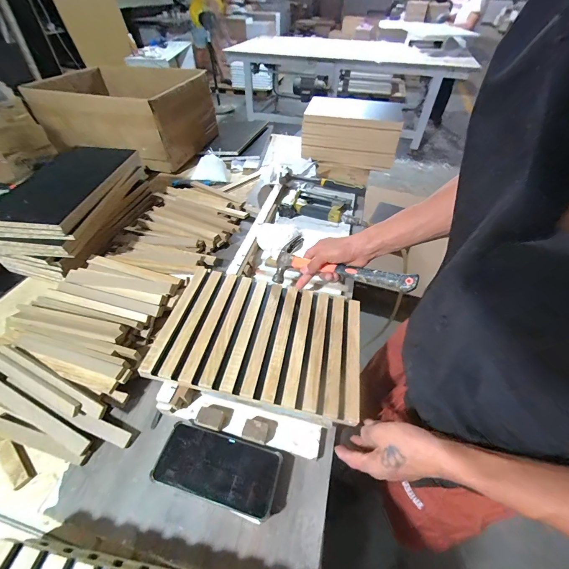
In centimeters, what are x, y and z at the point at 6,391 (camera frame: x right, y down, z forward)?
(-43.7, 16.8, 43.8)

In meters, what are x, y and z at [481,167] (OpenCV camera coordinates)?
(0.187, -0.111, 0.265)

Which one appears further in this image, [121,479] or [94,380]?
[94,380]

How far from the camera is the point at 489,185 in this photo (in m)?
0.25

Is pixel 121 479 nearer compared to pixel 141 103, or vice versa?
pixel 121 479

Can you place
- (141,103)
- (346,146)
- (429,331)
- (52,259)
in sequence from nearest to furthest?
(429,331)
(52,259)
(141,103)
(346,146)

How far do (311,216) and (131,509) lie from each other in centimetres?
70.8

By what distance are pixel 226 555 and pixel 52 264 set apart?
24.85 inches

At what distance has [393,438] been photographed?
0.32 metres

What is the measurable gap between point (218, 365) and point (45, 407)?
0.27 metres

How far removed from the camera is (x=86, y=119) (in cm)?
101.2

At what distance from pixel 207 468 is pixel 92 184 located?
90.4cm

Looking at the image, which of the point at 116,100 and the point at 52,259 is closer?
the point at 52,259

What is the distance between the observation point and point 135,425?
44.1 cm

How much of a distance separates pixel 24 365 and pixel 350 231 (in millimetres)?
744

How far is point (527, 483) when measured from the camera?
0.25 m

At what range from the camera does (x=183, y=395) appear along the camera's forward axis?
432mm

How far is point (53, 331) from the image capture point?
1.651ft

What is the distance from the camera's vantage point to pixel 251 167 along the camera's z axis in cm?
105.1

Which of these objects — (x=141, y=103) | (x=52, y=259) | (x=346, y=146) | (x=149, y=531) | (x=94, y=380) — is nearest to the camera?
(x=149, y=531)

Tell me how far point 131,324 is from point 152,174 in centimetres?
75.6

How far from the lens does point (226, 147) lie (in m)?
1.24

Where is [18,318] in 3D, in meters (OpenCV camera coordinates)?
(-0.507, 0.064, 0.532)
